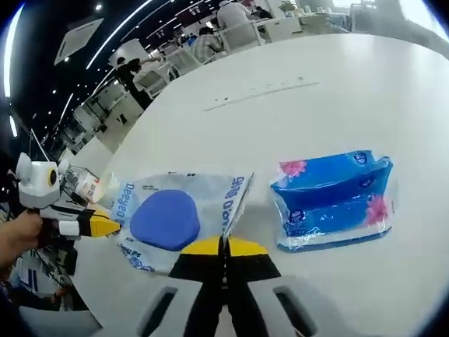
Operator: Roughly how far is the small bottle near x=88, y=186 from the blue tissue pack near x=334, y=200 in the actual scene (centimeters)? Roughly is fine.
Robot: 40 cm
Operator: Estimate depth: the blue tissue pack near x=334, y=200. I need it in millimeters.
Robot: 136 mm
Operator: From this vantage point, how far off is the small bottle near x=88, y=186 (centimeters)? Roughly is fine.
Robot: 25 cm
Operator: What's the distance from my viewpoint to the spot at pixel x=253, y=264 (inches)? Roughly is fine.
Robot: 3 in
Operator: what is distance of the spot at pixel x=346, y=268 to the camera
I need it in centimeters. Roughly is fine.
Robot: 10 cm
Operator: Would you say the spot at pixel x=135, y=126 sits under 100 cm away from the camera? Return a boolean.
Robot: true
